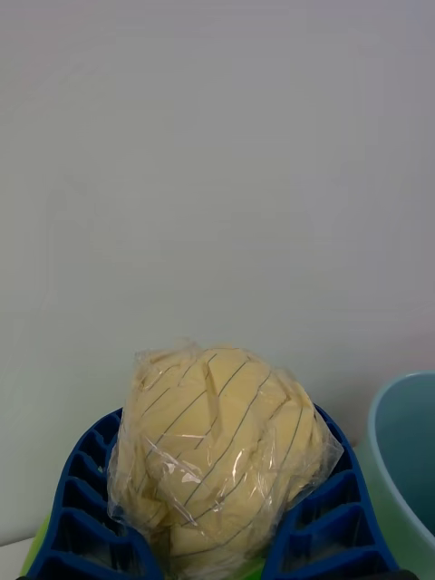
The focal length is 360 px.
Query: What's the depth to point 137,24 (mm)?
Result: From the viewpoint of this photo, point 137,24 is 205 millimeters away.
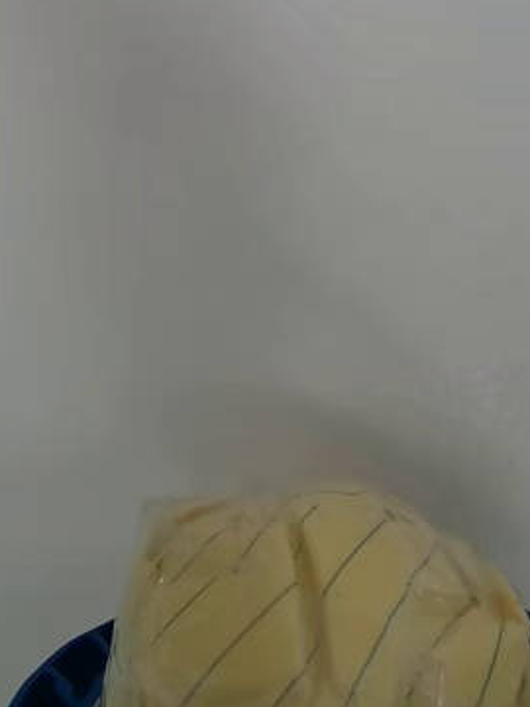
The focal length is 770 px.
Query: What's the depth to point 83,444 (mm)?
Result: From the viewpoint of this photo, point 83,444 is 151 millimeters away.
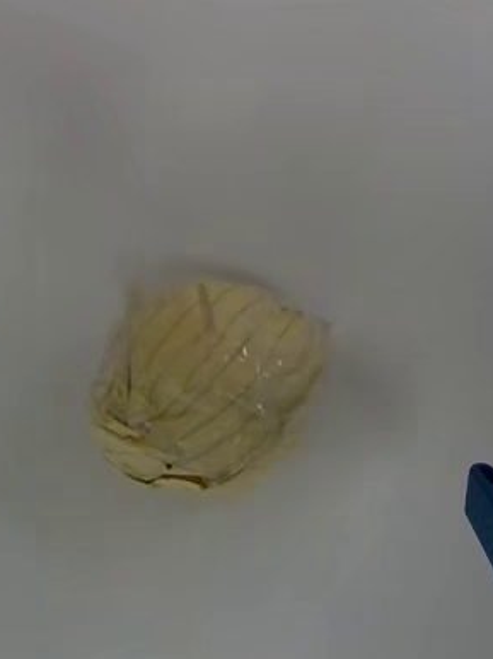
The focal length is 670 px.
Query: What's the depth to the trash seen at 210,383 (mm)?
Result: From the viewpoint of this photo, the trash seen at 210,383 is 172 millimeters away.
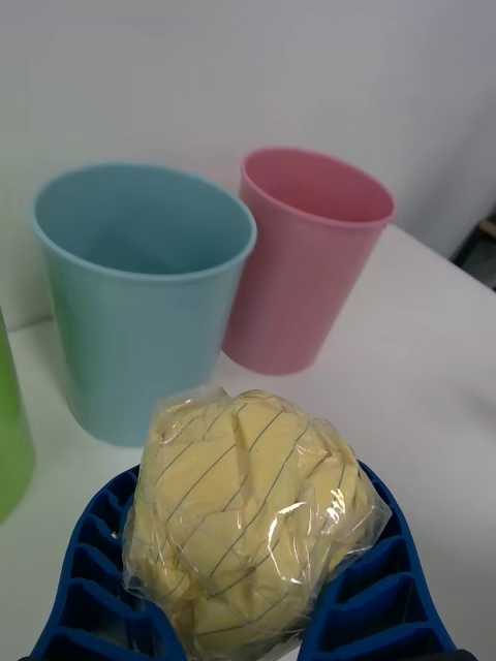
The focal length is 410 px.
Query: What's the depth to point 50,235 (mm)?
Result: From the viewpoint of this photo, point 50,235 is 301 millimeters away.
